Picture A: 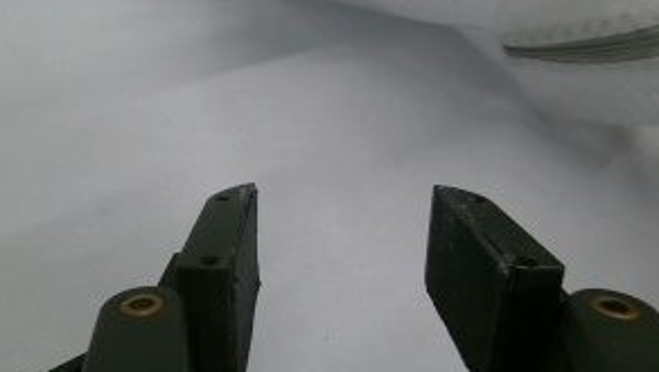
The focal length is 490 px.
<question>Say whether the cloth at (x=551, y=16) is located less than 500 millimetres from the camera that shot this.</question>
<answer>yes</answer>
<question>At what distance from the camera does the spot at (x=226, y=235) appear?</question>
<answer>83 millimetres</answer>
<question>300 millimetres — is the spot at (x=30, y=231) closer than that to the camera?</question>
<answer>yes</answer>
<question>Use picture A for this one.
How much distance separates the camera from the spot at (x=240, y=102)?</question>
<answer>195 millimetres</answer>
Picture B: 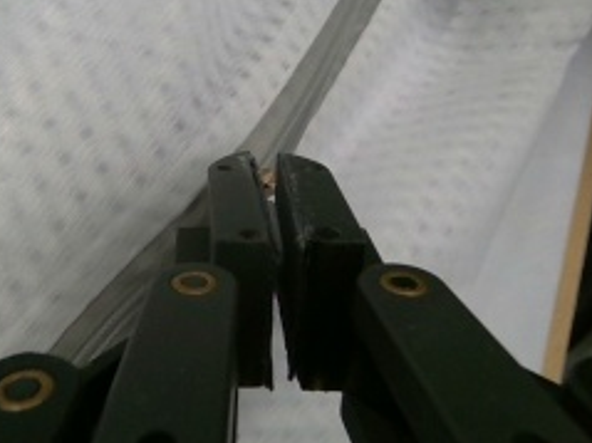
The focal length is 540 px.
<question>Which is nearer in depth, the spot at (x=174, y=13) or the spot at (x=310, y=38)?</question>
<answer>the spot at (x=174, y=13)</answer>
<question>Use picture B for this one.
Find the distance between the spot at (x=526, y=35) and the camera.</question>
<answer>192 millimetres</answer>
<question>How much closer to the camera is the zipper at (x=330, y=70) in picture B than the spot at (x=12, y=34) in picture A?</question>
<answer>23 millimetres</answer>
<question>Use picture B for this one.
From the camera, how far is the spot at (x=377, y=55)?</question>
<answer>163 millimetres</answer>
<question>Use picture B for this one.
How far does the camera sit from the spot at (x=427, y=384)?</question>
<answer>57 millimetres</answer>
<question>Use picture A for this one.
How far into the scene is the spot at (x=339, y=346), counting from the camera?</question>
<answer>156 millimetres</answer>
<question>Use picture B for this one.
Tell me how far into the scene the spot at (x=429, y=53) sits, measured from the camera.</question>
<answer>178 millimetres</answer>
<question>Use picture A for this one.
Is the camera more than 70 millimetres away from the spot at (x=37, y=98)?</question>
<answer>yes</answer>
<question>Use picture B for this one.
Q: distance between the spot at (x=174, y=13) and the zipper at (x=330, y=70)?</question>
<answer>45 millimetres</answer>
